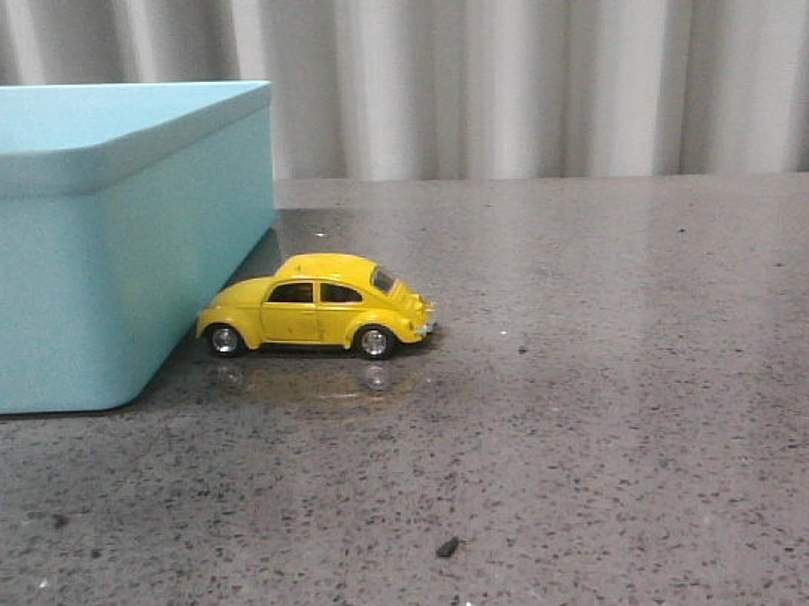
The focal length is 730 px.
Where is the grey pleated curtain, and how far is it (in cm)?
(511, 87), 69.0 cm
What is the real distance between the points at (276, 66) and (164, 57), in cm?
10.5
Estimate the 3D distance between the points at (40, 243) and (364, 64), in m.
0.515
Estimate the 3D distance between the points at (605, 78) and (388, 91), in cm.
21.5
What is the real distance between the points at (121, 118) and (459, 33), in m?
0.364
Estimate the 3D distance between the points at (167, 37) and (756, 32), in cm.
55.9
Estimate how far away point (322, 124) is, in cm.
76.3
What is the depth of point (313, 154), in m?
0.754
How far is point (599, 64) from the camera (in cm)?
73.0
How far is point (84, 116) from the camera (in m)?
0.528
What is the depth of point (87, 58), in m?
0.726
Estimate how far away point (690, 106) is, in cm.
77.8
